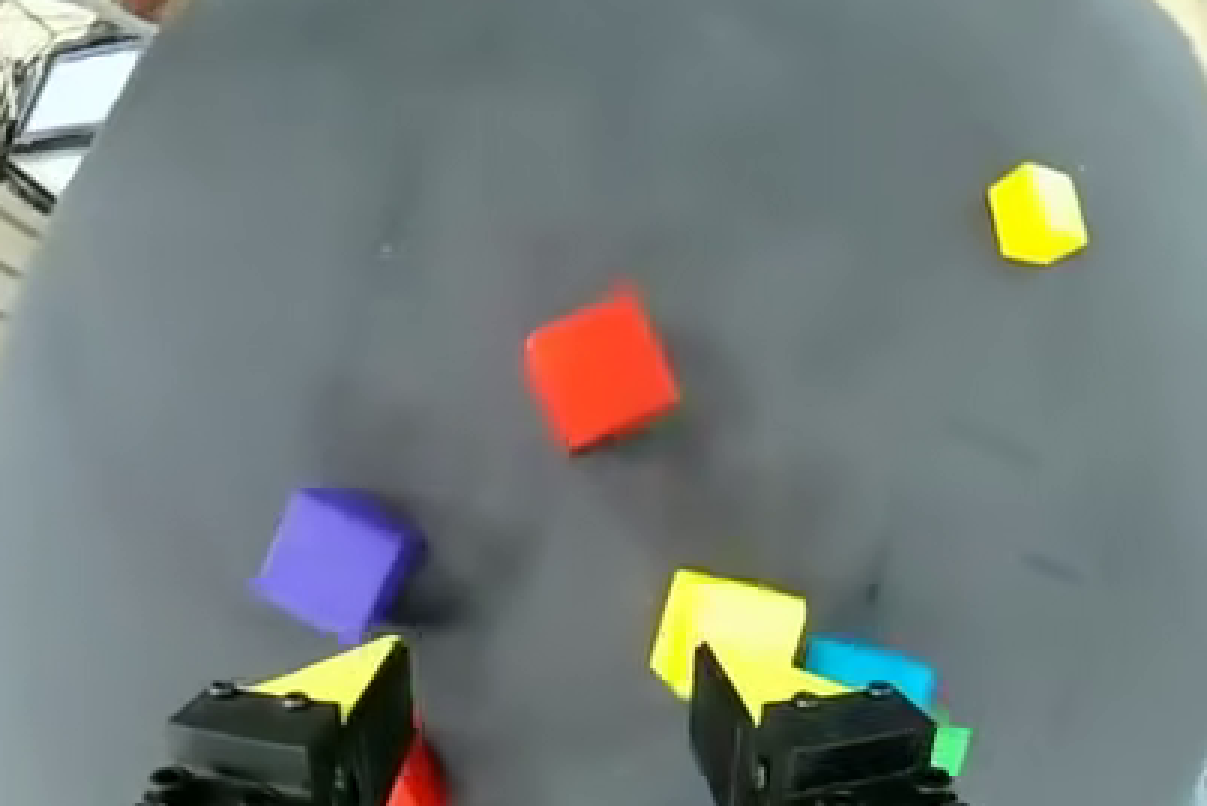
Facing the camera, which way do I nudge the purple cube at (336, 561) so it gets nearer the red cube at (597, 364), my right or left? Return JSON. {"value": "left"}
Suppose the purple cube at (336, 561) is centered in the frame; which way should the camera turn to center the red cube at (597, 364) instead, left or right? Return JSON. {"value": "right"}
